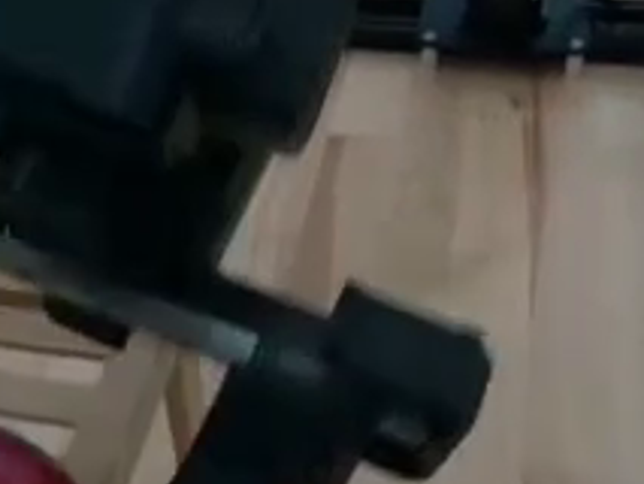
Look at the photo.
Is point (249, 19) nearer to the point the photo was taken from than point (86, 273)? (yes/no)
yes
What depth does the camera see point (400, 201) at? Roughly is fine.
approximately 0.64 m
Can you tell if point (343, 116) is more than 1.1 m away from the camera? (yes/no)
no
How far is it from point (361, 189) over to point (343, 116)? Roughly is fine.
approximately 0.09 m
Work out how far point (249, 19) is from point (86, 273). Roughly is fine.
approximately 0.08 m
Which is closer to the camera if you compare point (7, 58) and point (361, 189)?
point (7, 58)
